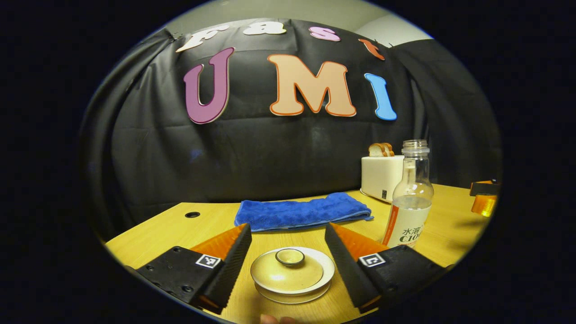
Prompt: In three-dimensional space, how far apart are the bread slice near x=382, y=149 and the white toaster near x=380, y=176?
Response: Roughly 97 millimetres.

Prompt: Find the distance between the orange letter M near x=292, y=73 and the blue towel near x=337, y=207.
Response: Roughly 507 millimetres.

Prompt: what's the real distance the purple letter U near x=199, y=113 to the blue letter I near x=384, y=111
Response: Roughly 750 millimetres.

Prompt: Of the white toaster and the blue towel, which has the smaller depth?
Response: The blue towel.

